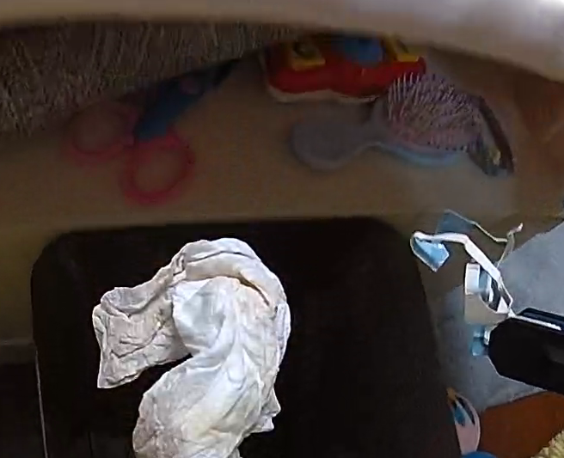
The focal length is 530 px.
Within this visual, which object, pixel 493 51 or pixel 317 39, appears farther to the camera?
pixel 317 39

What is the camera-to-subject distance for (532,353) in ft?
0.476

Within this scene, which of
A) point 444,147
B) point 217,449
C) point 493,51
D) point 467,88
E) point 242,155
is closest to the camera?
point 217,449

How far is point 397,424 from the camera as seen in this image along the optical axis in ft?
0.836

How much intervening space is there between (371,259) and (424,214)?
0.044 meters

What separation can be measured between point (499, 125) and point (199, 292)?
321 millimetres

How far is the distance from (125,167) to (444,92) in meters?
0.212

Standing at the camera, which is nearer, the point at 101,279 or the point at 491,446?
the point at 101,279

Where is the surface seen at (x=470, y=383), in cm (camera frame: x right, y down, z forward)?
(21.0, 15.7, 53.3)

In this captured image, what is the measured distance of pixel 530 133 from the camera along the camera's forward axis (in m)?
0.374

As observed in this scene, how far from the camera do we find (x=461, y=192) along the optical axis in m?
0.315

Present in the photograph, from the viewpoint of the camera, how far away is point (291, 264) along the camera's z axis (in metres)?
0.296

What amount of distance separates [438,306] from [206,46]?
0.414m

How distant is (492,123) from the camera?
13.95 inches

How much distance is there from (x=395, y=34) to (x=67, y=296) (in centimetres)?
16.3

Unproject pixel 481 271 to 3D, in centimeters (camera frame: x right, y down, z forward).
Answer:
(6.5, 1.1, 16.5)

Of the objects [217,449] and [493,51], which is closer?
[217,449]

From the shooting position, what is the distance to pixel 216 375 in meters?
0.095

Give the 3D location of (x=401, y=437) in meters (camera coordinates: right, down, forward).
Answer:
(0.064, 0.103, 0.251)

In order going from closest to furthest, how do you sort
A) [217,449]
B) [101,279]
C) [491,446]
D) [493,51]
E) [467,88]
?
1. [217,449]
2. [493,51]
3. [101,279]
4. [467,88]
5. [491,446]

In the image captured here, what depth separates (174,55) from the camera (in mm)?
228

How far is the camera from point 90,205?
0.747 feet

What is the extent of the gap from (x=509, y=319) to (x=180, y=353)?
0.342 feet
